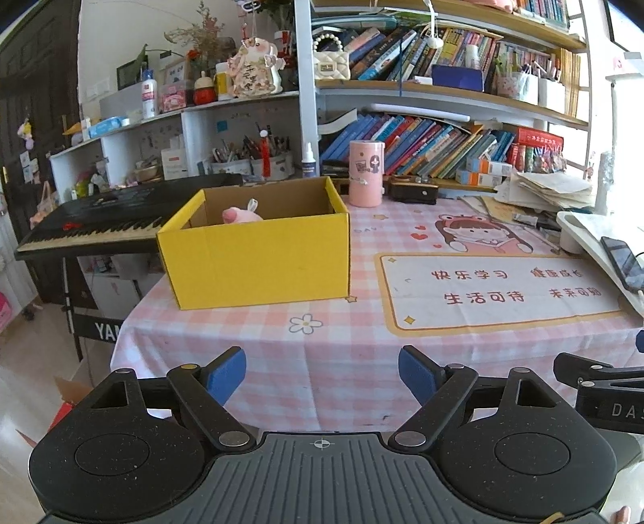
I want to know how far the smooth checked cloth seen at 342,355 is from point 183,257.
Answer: ~220mm
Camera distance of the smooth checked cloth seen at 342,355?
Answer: 325mm.
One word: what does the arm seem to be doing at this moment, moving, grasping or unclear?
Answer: Unclear
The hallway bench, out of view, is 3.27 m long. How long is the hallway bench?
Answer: 3.27 m
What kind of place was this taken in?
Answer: A cluttered home study or hobby room with full bookshelves.
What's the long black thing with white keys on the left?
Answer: Electronic keyboard
